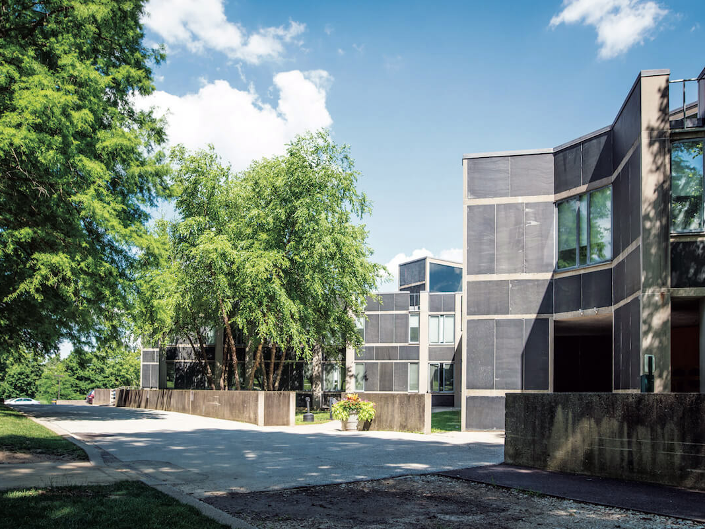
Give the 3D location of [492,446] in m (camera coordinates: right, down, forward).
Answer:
(3.46, 4.48, 16.67)

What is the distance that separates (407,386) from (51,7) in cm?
3626

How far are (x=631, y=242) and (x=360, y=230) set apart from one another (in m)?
19.0

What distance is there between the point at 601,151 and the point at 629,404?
12.2m

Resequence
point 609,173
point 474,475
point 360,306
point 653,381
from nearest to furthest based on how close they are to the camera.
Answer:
point 474,475 → point 653,381 → point 609,173 → point 360,306

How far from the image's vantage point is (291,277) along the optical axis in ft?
106

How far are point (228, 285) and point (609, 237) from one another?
57.5ft

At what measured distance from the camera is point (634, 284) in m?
17.5

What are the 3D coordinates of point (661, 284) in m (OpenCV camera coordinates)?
(7.53, 0.48, 16.54)

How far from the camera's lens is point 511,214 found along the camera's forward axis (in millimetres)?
22940

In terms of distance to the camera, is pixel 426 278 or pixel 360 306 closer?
pixel 360 306

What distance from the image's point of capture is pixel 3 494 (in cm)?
763

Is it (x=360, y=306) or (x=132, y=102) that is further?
(x=360, y=306)

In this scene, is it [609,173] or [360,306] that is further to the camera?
[360,306]

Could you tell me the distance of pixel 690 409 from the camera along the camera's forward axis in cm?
994

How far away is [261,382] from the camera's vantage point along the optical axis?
46571 millimetres

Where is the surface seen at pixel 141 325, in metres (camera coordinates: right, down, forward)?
(-9.39, 2.73, 29.95)

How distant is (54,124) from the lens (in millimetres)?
19253

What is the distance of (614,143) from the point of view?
66.6 ft

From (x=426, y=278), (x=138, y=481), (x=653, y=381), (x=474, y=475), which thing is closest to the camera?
(x=138, y=481)

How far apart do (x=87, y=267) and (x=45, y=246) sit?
180 cm

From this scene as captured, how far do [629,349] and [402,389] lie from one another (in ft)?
112

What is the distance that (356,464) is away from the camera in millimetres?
12189
